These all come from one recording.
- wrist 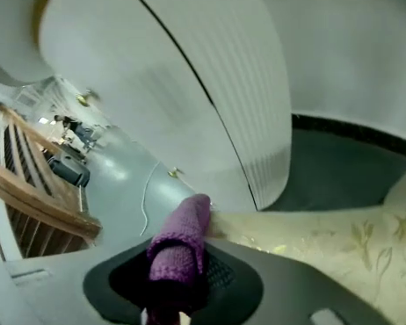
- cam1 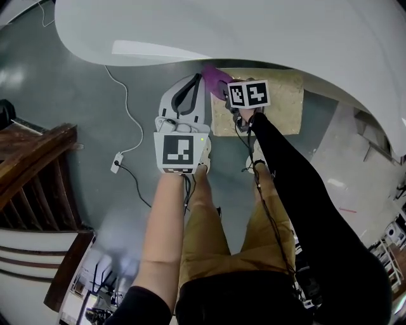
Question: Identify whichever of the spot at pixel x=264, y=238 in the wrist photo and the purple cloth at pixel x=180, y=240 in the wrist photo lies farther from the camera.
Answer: spot at pixel x=264, y=238 in the wrist photo

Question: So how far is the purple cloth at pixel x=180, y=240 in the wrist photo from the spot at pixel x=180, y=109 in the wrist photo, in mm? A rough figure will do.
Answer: 139

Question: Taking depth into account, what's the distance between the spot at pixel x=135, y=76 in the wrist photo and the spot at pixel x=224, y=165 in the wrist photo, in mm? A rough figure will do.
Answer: 197

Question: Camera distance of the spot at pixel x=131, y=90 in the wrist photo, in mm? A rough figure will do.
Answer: 128

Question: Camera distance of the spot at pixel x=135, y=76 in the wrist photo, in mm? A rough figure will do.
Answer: 115

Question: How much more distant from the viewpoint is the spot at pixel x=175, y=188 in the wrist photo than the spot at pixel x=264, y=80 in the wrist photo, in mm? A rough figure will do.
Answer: 592

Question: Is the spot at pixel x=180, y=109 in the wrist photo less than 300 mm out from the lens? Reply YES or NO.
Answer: YES.

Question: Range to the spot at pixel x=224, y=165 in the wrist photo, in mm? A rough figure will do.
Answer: 248

